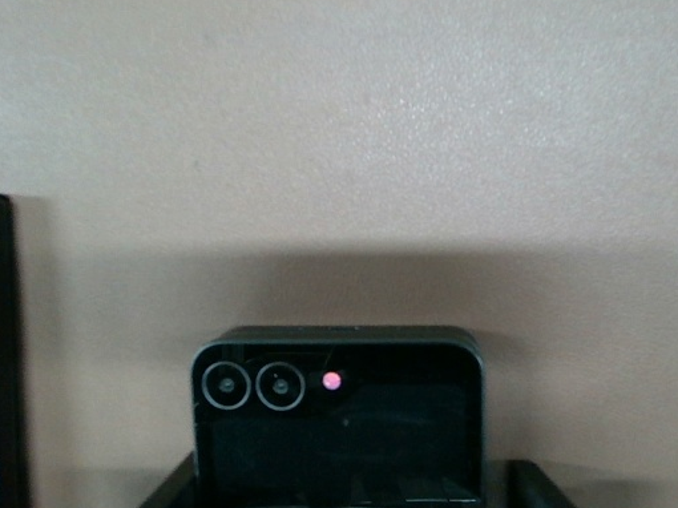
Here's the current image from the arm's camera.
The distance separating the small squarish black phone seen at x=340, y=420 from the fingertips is 5cm.
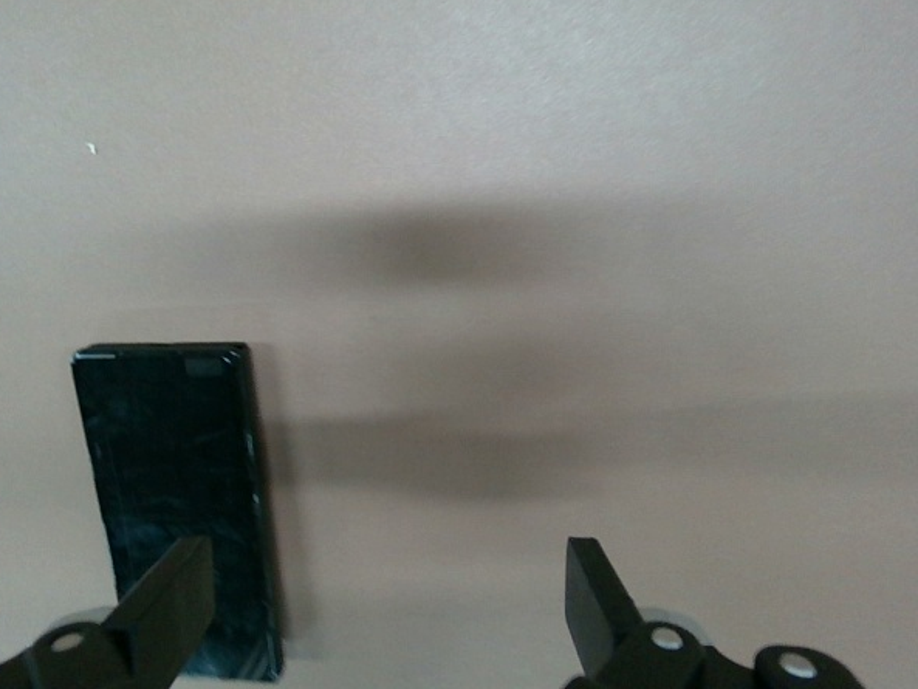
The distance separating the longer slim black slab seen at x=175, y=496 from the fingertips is 13cm.
